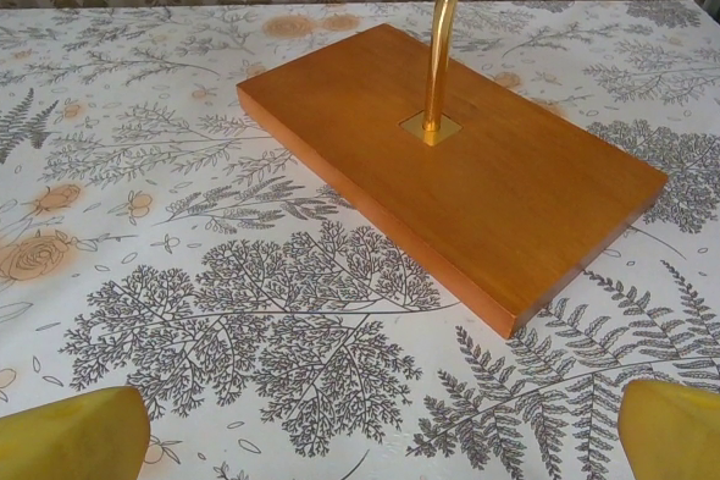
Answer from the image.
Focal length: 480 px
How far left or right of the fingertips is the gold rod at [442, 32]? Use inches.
1.1 inches right.
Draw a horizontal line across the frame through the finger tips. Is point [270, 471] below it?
Yes.
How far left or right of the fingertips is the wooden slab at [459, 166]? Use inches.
1.6 inches right.
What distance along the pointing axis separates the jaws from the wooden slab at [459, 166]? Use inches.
6.3 inches.
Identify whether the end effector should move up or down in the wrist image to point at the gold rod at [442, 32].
Up.
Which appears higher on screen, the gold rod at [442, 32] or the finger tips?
The gold rod at [442, 32].
